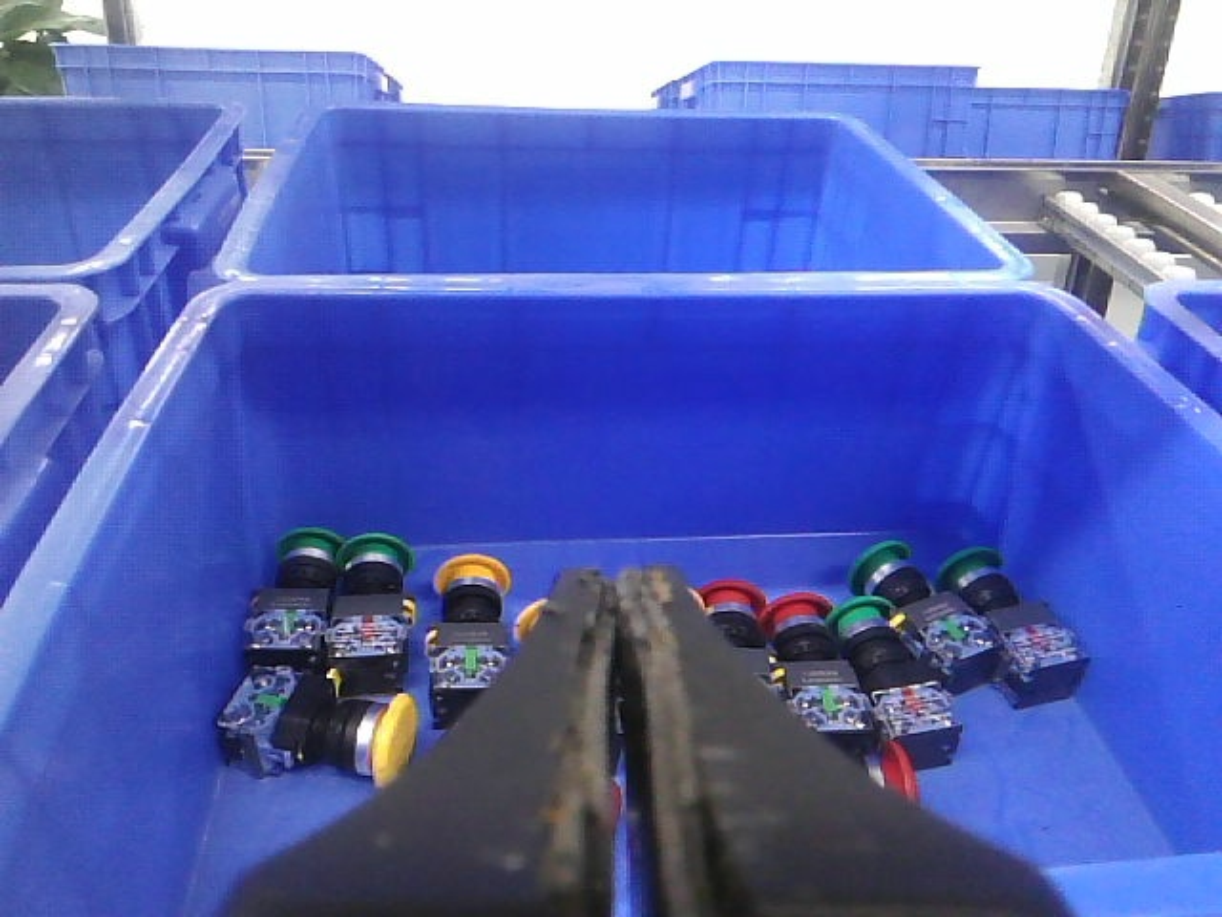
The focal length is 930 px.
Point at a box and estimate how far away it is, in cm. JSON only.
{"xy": [392, 190], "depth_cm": 73.9}
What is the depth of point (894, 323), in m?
0.489
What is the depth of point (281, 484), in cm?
47.6
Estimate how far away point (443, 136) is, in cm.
72.1
